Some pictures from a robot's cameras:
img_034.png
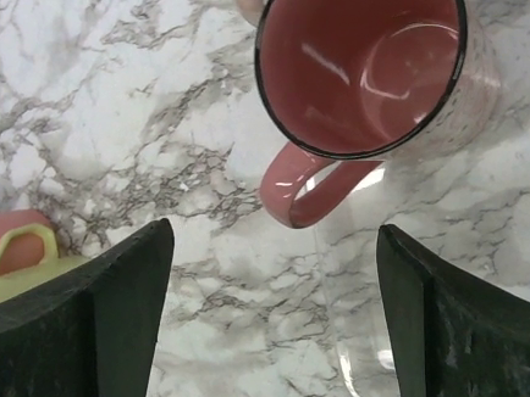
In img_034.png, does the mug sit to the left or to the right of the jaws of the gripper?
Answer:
right
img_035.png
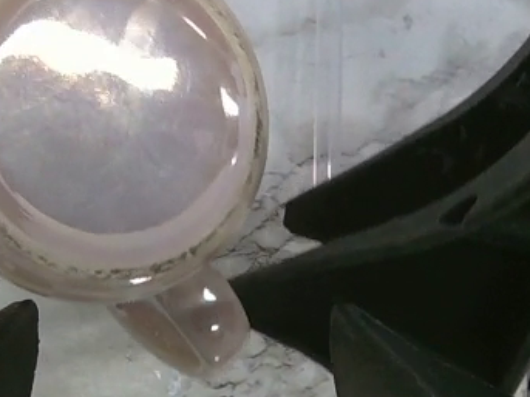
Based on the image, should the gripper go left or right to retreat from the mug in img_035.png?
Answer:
right
